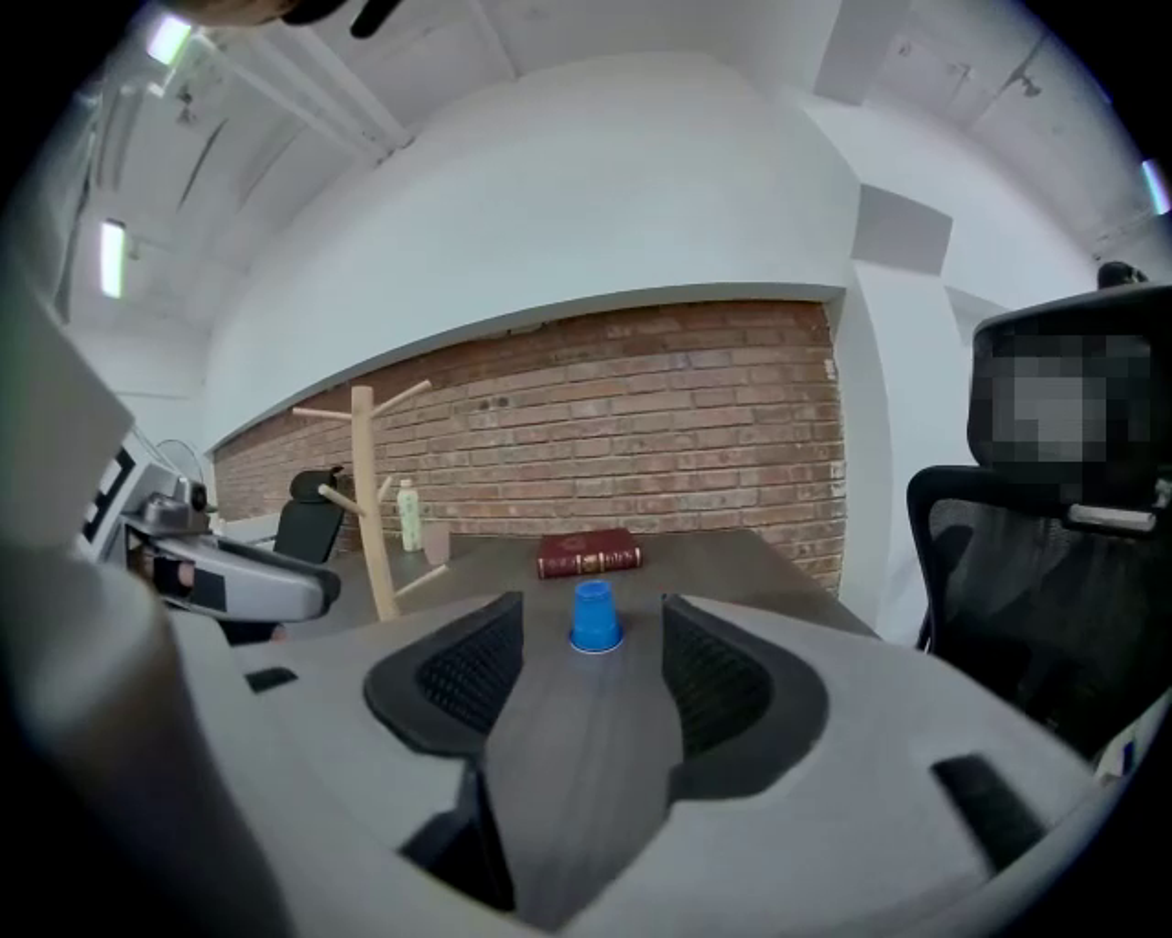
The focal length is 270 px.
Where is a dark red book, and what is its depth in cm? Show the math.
Position in the image: (588, 552)
Edge pixels: (537, 558), (639, 548)
Span in pixels = √((639 − 537)² + (558 − 548)²) = 102 px
Physical span ≈ 21.8 cm
Distance from the camera = focal length × physical span / span in pixels = 270 × 21.8 / 102 = 57.7 cm
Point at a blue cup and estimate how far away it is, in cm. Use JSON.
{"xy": [592, 616], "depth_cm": 32.4}
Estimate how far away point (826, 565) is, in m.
0.673
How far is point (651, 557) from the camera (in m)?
0.612
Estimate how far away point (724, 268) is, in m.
0.594
